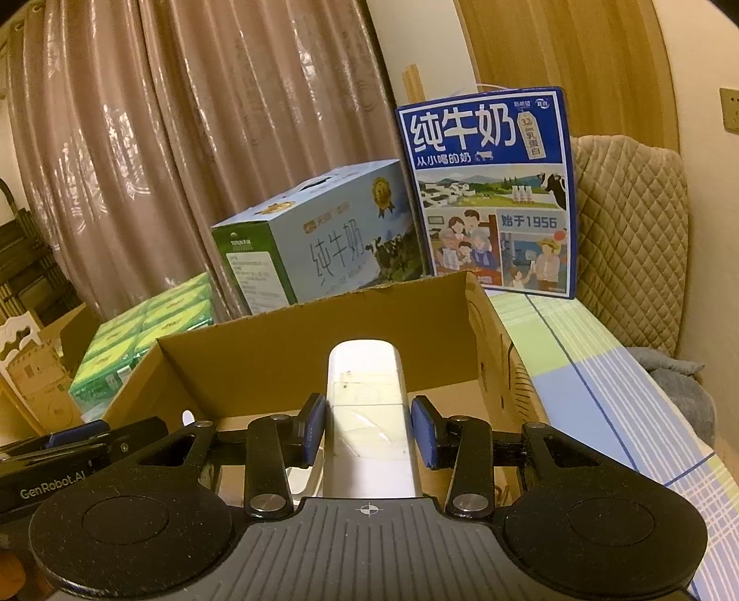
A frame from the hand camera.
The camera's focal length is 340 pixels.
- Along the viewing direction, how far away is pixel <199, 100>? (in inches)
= 39
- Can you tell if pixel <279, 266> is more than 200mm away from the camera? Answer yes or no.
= Yes
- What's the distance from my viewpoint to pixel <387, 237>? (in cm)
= 48
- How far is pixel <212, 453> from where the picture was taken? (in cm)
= 8
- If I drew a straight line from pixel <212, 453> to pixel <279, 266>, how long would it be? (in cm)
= 29
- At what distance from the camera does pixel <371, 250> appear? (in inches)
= 18
